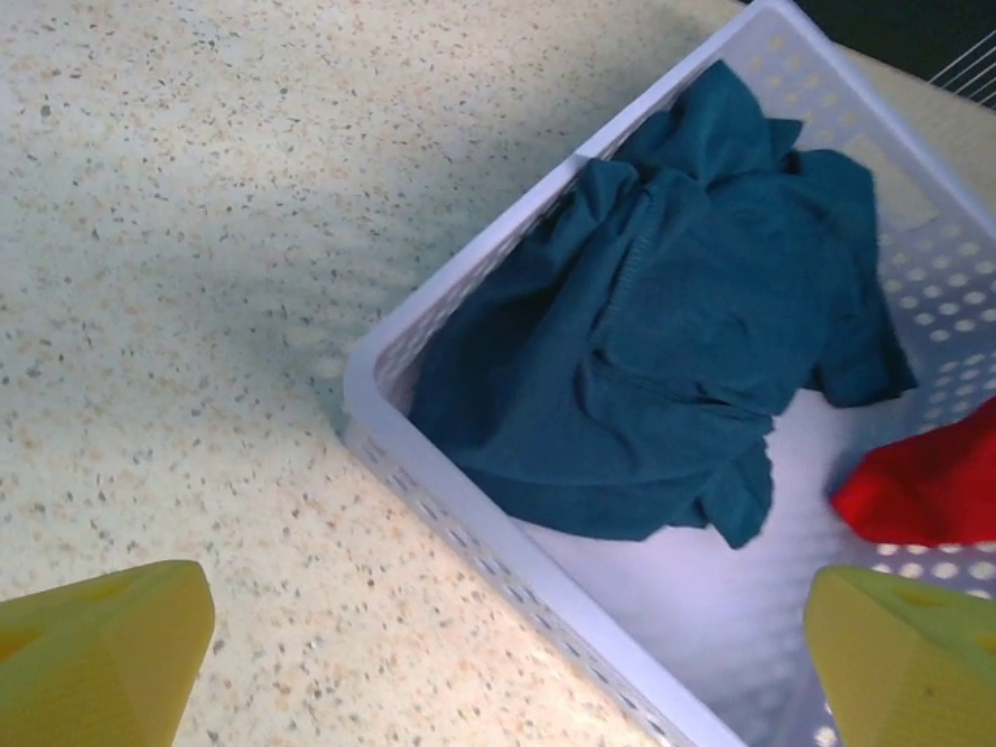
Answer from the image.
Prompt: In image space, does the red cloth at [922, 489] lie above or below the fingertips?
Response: above

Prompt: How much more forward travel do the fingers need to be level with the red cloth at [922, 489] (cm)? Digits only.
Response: 17.3

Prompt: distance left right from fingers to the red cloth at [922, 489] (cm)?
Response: 20.4 to the right

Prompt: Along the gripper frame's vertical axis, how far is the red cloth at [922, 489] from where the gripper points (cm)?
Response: 11.2 down

